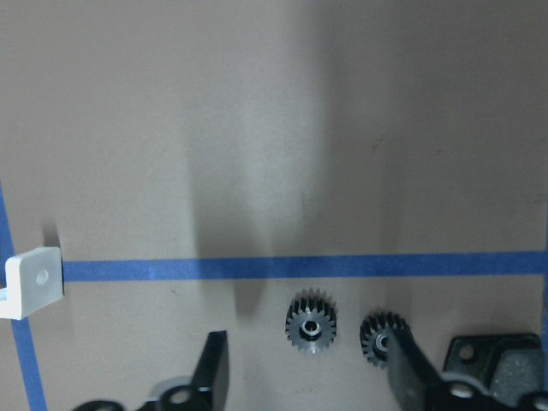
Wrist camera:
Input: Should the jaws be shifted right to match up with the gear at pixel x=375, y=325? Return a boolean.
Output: True
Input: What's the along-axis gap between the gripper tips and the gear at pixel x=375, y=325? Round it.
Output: 1 centimeter.
